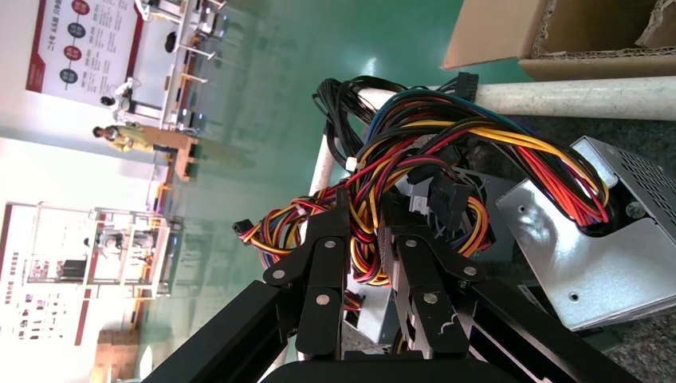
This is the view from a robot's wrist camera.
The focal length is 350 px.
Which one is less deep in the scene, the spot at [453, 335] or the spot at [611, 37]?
The spot at [453, 335].
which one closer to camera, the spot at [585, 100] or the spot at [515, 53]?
The spot at [585, 100].
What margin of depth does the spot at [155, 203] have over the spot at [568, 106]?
Roughly 234in.
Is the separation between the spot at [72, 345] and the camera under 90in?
No.
